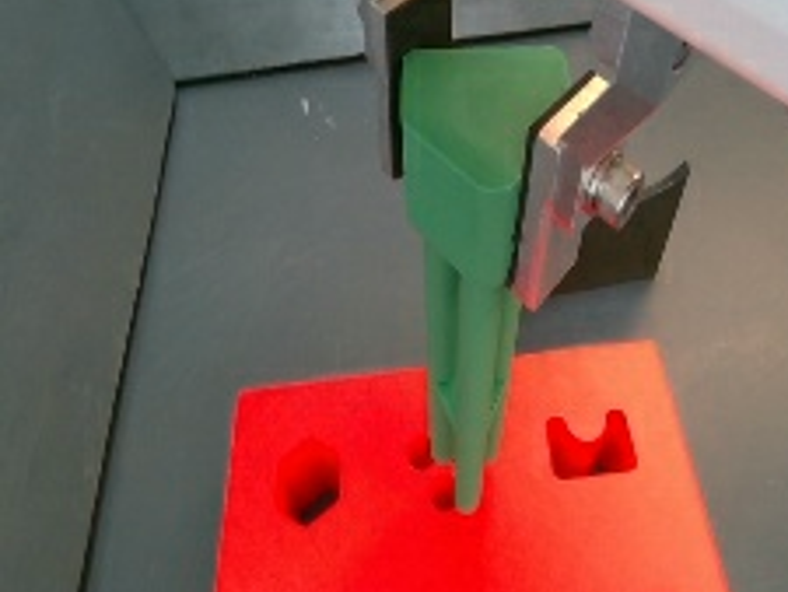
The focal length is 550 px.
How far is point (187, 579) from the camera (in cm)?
30.4
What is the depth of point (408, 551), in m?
0.26
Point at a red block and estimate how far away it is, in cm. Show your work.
Pixel: (590, 579)
Opposite edges: (222, 551), (716, 551)
Size in pixels = 716 − 222 = 494 px
True size ≈ 23.0 cm
Depth = focal length × true size / size in pixels = 550 × 23.0 / 494 = 25.6 cm
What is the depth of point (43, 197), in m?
0.34
